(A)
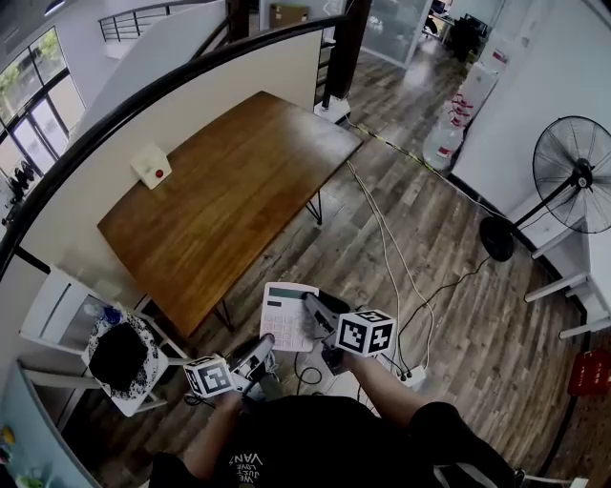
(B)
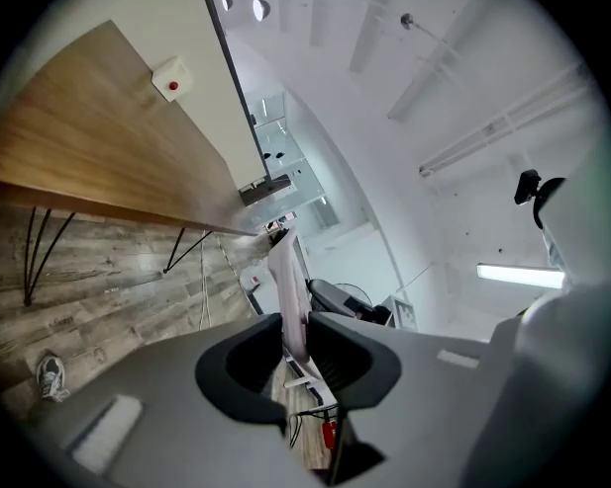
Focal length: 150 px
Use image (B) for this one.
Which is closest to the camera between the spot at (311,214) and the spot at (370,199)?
spot at (370,199)
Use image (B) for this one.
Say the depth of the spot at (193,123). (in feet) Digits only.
1.6
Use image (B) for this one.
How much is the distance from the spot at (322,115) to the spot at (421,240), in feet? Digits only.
9.0
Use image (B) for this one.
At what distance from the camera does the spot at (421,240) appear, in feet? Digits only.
7.3
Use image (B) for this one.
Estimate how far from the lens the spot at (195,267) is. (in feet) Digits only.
3.9
